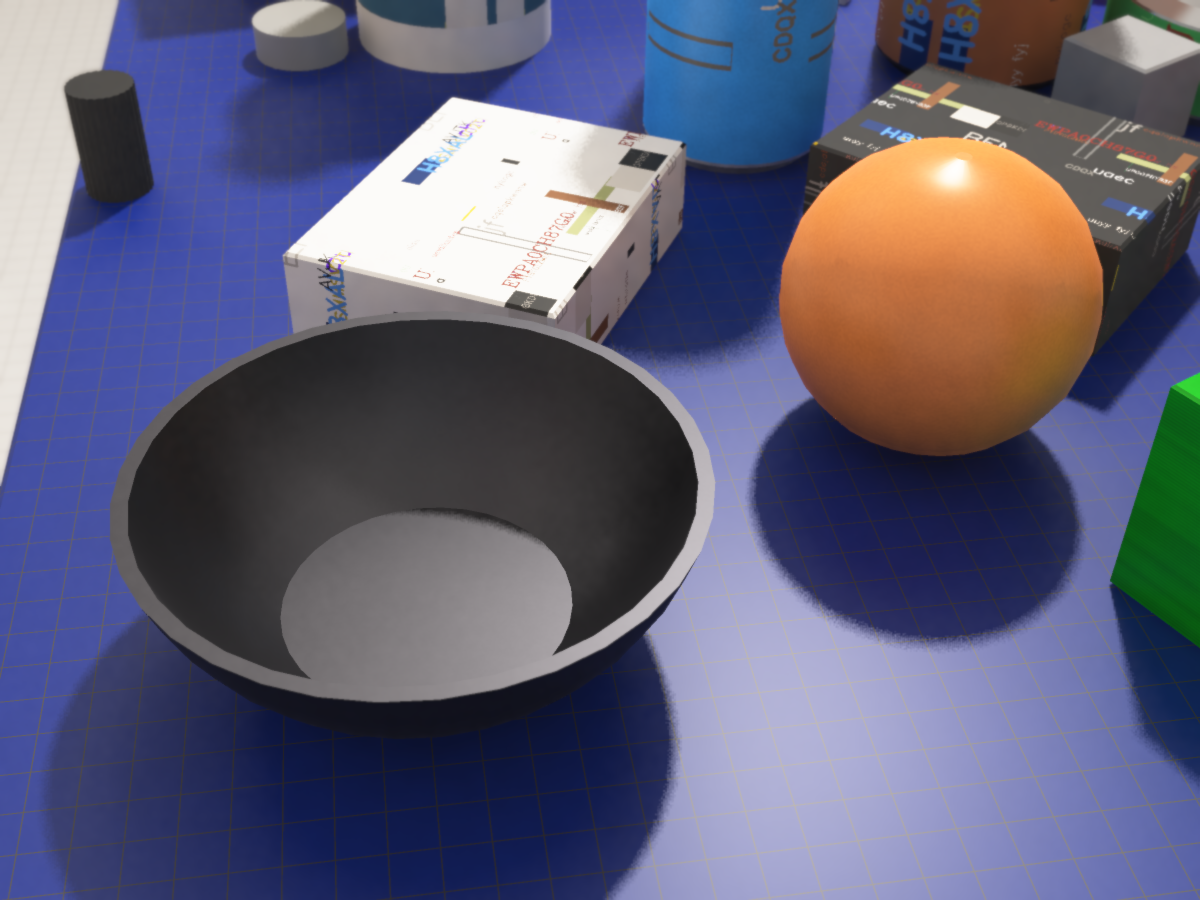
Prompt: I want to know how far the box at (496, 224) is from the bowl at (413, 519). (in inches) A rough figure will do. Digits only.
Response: 3

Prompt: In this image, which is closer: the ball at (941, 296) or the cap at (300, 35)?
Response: ball

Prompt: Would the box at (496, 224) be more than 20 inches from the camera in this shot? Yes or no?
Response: no

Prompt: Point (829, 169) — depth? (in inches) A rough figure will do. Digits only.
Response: 15

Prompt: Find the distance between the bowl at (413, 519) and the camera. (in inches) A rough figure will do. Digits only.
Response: 12

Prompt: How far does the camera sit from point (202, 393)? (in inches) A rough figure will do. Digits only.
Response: 11

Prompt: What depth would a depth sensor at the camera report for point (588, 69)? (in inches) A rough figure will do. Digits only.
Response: 19

